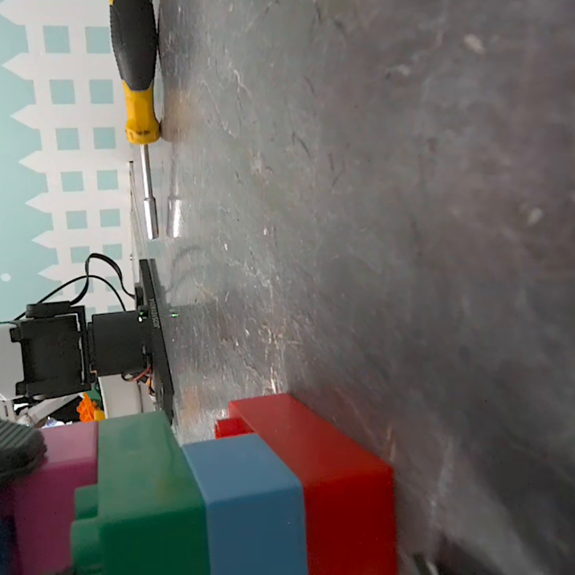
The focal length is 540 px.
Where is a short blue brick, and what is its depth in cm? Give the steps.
Location: (250, 489)
Opposite edges: (209, 555), (305, 540)
Size in pixels = √((305 - 209)² + (555 - 540)²) = 97 px
Physical size ≈ 1.9 cm
Distance = focal length · physical size / size in pixels = 540 · 1.9 / 97 = 10.6 cm
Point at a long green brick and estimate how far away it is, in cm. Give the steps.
Location: (138, 529)
Opposite edges: (73, 559), (207, 545)
Size in pixels = √((207 - 73)² + (559 - 545)²) = 135 px
Physical size ≈ 2.4 cm
Distance = focal length · physical size / size in pixels = 540 · 2.4 / 135 = 9.6 cm
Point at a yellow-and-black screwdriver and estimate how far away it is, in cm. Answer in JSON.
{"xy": [132, 17], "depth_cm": 36.3}
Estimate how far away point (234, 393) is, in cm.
24.2
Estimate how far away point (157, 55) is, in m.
0.382
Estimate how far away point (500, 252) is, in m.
0.074
